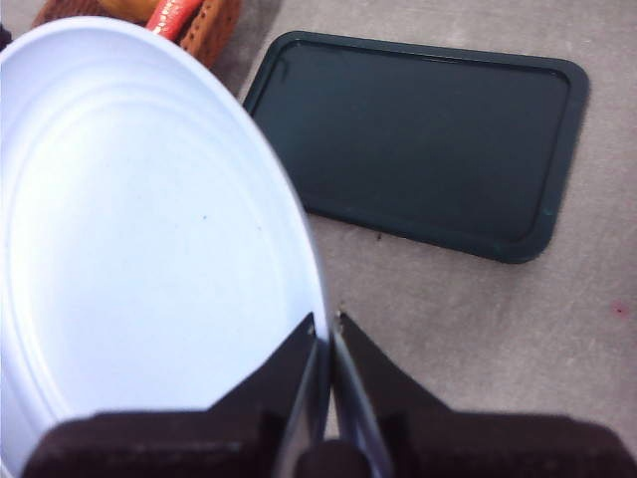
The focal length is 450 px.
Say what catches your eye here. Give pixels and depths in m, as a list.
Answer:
- blue plate [138, 229]: 0.170 m

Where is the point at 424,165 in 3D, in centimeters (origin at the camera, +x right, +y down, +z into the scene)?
(7.5, -5.5, 34.3)

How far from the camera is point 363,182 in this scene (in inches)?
13.83

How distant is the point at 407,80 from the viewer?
1.222 ft

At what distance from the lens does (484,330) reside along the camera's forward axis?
0.296 m

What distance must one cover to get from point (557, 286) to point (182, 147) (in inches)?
9.93

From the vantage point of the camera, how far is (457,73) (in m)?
0.362

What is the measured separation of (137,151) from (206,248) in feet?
0.143

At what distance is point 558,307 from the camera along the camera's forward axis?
29.0 cm

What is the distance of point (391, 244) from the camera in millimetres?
332

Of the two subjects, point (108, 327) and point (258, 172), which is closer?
point (258, 172)

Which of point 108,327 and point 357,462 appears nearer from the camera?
point 357,462

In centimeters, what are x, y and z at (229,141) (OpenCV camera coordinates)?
(-3.0, -3.0, 14.1)

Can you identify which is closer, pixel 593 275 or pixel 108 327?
pixel 108 327

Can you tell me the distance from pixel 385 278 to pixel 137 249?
19.2cm

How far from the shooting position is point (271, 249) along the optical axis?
0.477 feet

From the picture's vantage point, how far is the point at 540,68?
0.343 m

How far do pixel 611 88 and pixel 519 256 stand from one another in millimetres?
149
